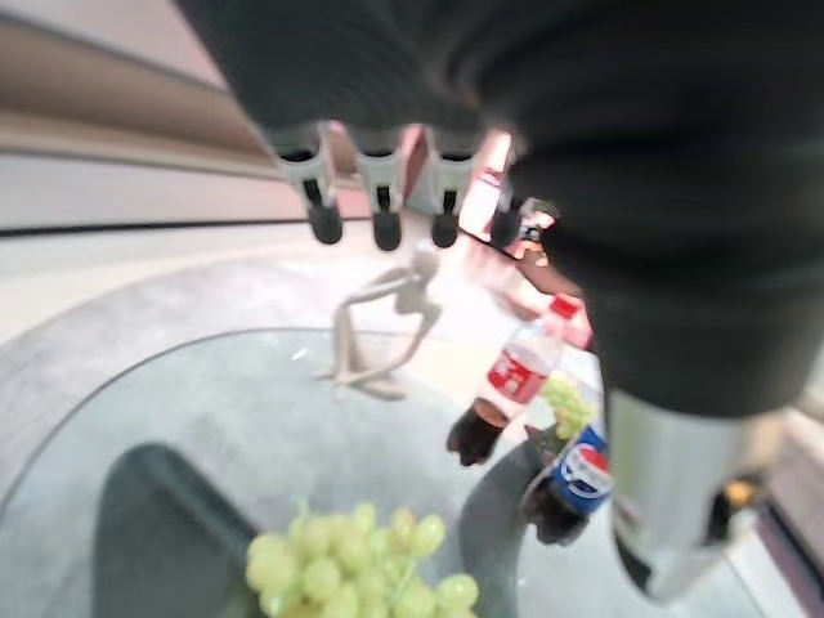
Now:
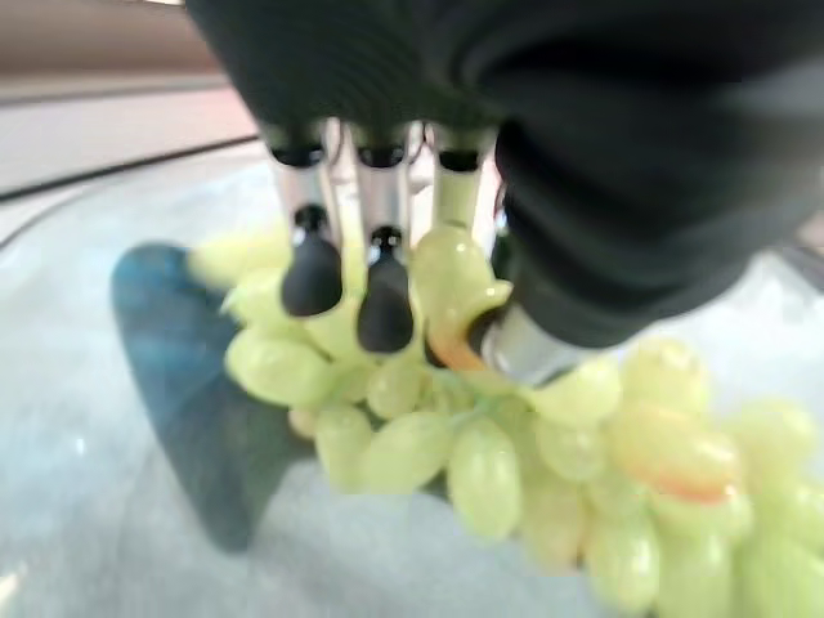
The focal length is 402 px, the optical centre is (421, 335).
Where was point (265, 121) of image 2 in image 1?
on the gripper
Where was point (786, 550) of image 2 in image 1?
out of view
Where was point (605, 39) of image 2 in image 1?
on the gripper
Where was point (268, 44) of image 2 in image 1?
on the gripper
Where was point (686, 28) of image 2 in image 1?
on the gripper
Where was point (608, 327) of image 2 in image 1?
on the gripper
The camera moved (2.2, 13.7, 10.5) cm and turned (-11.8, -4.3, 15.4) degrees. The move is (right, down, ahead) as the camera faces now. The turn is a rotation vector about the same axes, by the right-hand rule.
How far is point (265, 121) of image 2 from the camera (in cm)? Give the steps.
Match in image 1: it moves with the camera, so can't triangulate
Estimated depth ~ 8.7 cm
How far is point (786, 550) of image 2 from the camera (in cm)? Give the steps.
Match in image 1: out of view, so can't triangulate
Estimated depth ~ 12.1 cm
